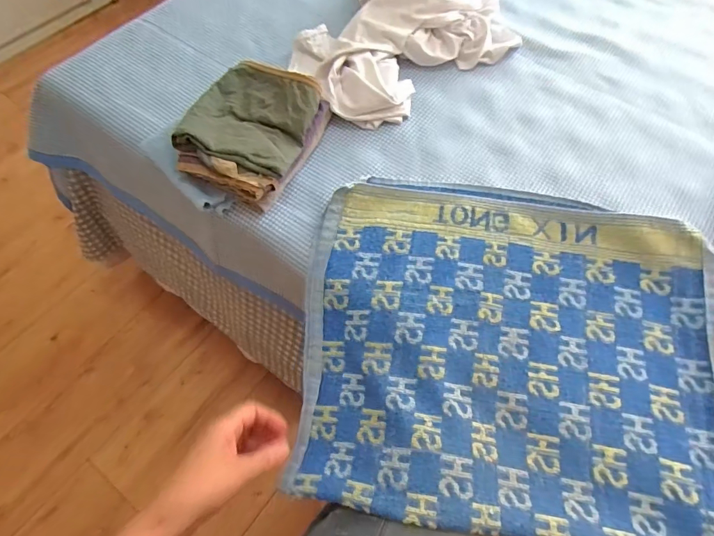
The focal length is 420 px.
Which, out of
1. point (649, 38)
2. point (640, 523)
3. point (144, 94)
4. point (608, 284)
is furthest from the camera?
point (649, 38)

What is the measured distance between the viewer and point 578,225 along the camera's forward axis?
481mm

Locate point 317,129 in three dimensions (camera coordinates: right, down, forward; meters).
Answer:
(-0.048, -0.169, 0.519)

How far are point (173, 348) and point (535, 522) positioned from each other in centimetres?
79.5

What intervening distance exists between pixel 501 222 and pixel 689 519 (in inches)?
12.54

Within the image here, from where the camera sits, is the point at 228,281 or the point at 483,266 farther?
the point at 228,281

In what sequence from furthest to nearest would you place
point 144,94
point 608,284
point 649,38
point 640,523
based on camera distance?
point 649,38, point 144,94, point 608,284, point 640,523

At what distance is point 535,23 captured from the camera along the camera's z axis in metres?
0.673

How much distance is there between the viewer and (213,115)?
48.2cm

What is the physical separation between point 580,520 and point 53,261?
3.562ft

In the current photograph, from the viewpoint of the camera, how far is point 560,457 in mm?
381

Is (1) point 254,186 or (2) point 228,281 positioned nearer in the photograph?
(1) point 254,186

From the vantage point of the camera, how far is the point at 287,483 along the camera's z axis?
40.5 cm

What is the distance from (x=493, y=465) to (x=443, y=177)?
1.055ft

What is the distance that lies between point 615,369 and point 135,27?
2.471 ft

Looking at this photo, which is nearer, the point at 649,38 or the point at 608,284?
the point at 608,284

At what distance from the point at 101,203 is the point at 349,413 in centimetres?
58.6

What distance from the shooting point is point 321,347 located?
45.1 cm

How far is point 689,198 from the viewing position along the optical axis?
514 mm

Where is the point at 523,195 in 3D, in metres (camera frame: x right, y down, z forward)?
(0.197, -0.085, 0.498)

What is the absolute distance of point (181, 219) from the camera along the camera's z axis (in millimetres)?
570

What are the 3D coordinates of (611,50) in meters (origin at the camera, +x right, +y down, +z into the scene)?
(0.388, -0.330, 0.643)

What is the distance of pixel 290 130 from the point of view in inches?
19.25
